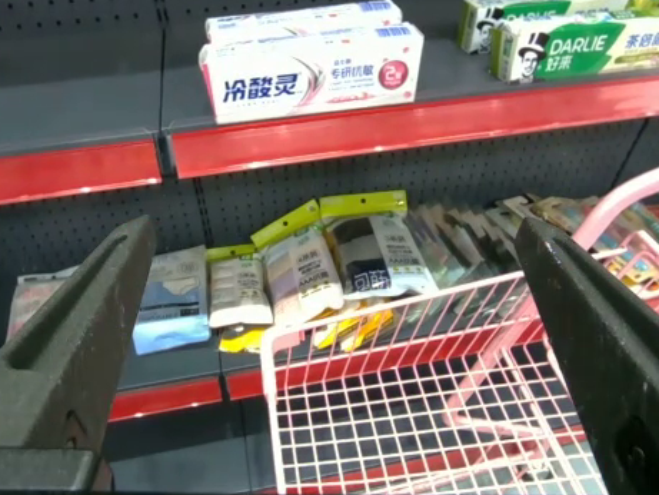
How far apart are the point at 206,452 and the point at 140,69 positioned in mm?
798

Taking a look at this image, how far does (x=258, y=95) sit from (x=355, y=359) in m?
0.48

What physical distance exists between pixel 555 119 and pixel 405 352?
0.41 metres

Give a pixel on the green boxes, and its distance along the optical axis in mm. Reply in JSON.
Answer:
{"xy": [599, 35], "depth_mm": 483}

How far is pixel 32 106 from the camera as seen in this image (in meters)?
0.45

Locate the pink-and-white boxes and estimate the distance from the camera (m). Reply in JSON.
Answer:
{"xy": [312, 63], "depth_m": 0.404}

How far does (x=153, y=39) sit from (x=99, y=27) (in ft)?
0.28

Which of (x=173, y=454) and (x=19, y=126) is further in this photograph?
(x=173, y=454)

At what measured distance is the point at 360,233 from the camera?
0.81 metres

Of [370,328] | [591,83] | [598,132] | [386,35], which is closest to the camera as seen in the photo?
[386,35]

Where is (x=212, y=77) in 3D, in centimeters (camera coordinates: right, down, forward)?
(-9.7, -14.1, 38.9)

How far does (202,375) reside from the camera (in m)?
0.70

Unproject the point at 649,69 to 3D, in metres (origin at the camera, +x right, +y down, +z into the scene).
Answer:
(0.339, -0.189, 0.527)

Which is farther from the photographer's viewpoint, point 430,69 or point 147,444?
point 147,444

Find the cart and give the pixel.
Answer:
(413, 408)

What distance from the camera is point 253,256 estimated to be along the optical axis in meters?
0.85

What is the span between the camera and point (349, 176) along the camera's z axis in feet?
2.86

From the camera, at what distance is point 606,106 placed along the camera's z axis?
0.52m

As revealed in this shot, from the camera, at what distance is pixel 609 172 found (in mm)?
1045

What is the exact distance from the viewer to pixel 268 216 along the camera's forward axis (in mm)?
878
